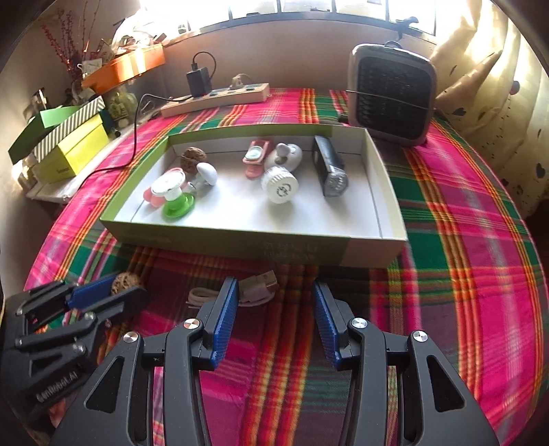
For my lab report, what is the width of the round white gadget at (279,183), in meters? 0.031 meters or so.
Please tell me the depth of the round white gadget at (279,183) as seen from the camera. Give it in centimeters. The round white gadget at (279,183) sits about 16.1 centimeters away.
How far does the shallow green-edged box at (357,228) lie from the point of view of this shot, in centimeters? About 15.6 centimeters.
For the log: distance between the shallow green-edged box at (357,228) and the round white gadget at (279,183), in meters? Around 0.071 meters, point to point.
